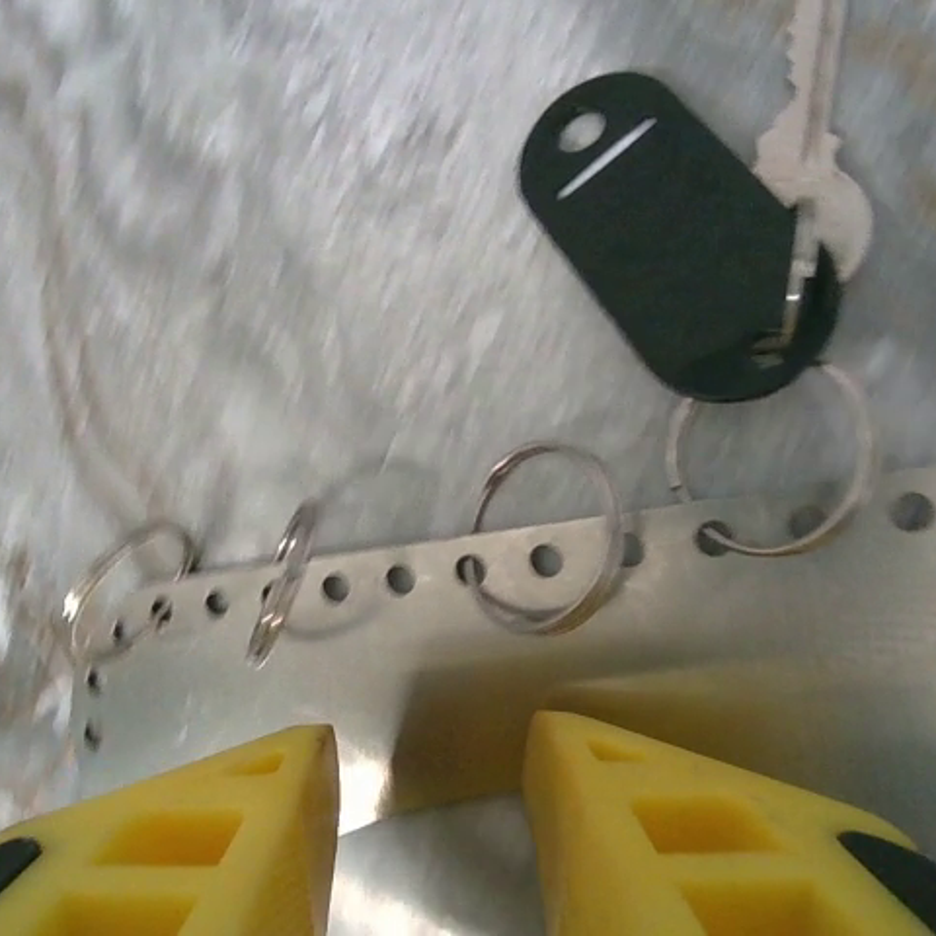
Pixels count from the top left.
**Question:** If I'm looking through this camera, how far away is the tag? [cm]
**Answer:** 9.1 cm

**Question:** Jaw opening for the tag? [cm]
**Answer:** 2.2 cm

